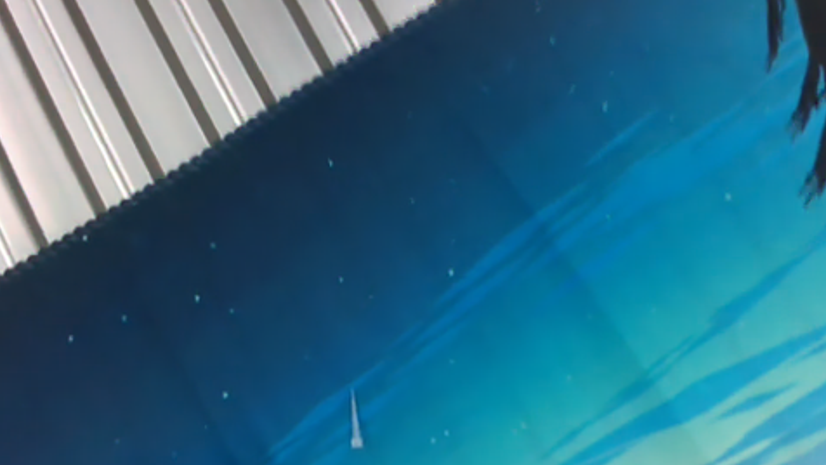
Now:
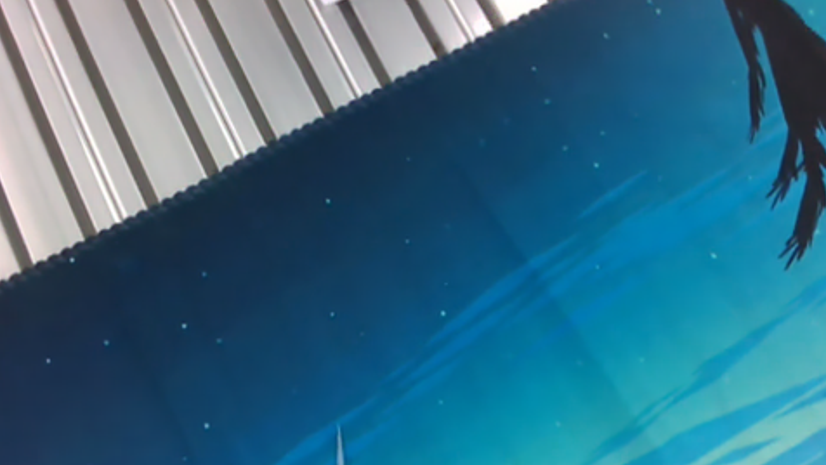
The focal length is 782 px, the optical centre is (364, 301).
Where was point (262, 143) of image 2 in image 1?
[263, 107]
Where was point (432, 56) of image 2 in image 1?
[431, 0]
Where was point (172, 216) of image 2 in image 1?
[178, 188]
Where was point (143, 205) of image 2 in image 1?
[149, 179]
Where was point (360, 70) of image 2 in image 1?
[358, 23]
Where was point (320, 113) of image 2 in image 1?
[319, 72]
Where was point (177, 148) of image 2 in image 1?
[179, 119]
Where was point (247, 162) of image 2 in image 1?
[248, 128]
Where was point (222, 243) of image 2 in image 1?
[228, 213]
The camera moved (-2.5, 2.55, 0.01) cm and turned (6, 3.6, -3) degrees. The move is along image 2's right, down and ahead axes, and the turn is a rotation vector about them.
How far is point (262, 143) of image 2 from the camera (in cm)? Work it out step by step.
Match in image 1: (263, 107)
Lens distortion: small
Without the rotation = (263, 107) rotated by (-6, -3.6, 3) degrees = (223, 184)
Disparity in y = 184 − 143 = 41 px
Pixels from centre = 184 − 301 = -117 px
Depth = (focal length × move down − pixels from centre × move ahead) / disparity = (782 × 2.55 − (-117) × 0.01) / 41 = (1994.1 − (-1.17)) / 41 = 1995.27 / 41 = 48.7 cm
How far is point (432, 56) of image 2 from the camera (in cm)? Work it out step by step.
Match in image 1: (431, 0)
Lens distortion: small
Without the rotation = (431, 0) rotated by (-6, -3.6, 3) degrees = (393, 94)
Disparity in x = 393 − 432 = -39 px
Pixels from centre = 393 − 364 = 29 px
Depth = (focal length × move right − pixels from centre × move ahead) / disparity = (782 × (-2.5) − 29 × 0.01) / (-39) = (-1955 − 0.29) / (-39) = -1955.29 / (-39) = 50.1 cm
